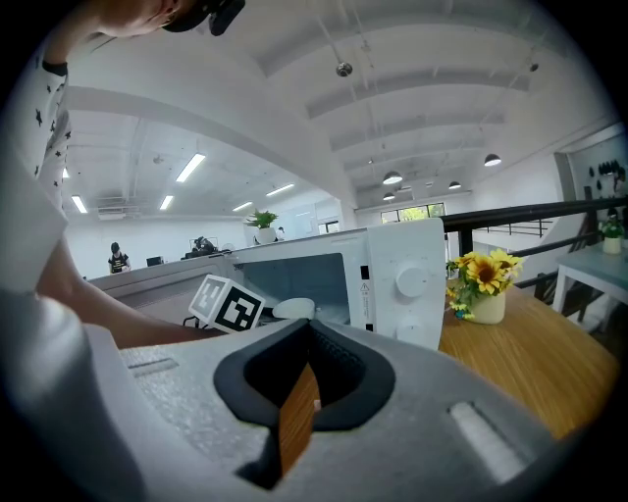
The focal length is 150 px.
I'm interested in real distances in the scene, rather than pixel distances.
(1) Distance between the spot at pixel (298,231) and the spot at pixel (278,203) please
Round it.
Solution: 5 ft
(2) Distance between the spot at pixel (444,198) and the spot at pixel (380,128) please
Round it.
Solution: 13 ft
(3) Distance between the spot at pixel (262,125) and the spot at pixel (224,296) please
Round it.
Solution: 7 ft
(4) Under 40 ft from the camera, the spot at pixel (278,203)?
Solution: yep
